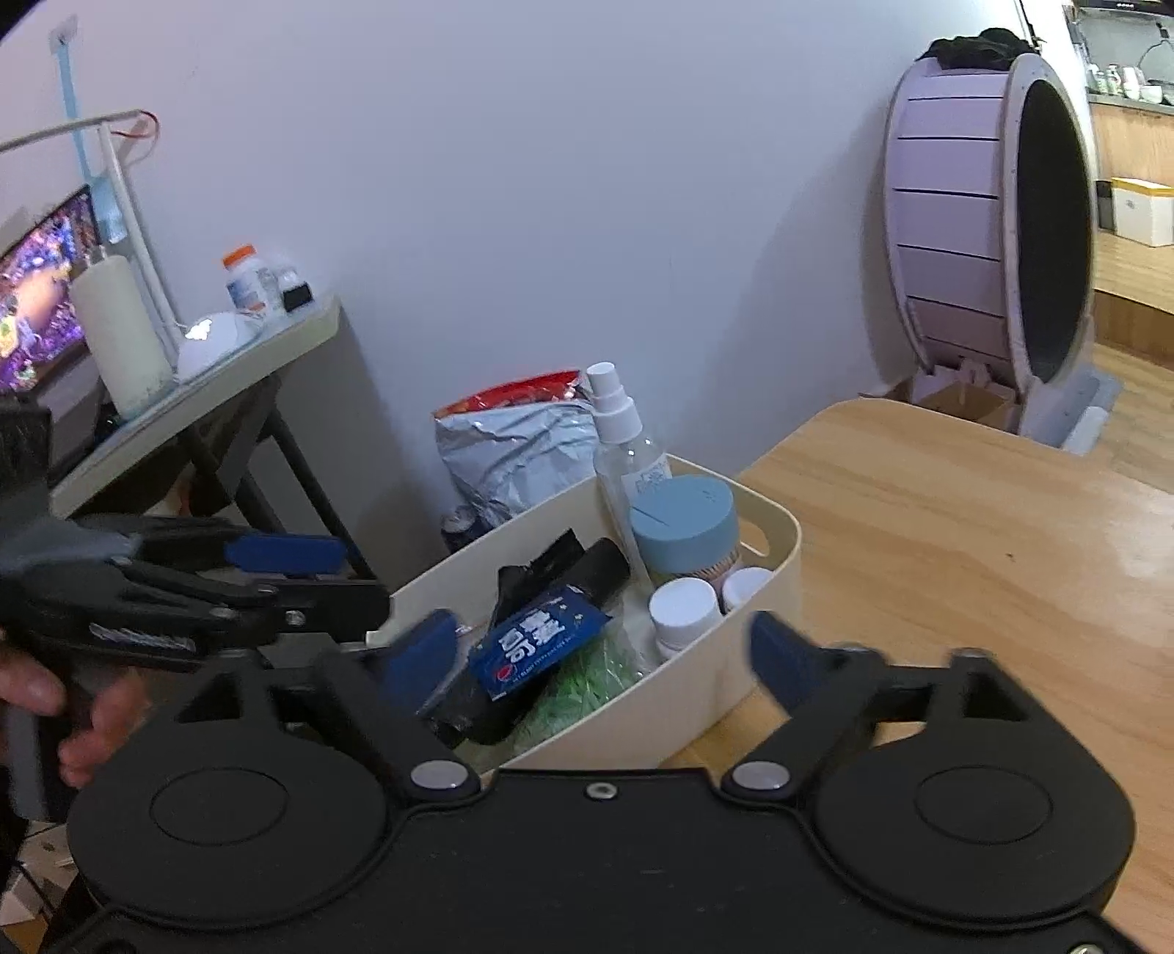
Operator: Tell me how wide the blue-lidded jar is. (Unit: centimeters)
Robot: 4.7 centimeters.
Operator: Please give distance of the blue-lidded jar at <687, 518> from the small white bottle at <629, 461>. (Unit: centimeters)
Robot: 4.7 centimeters.
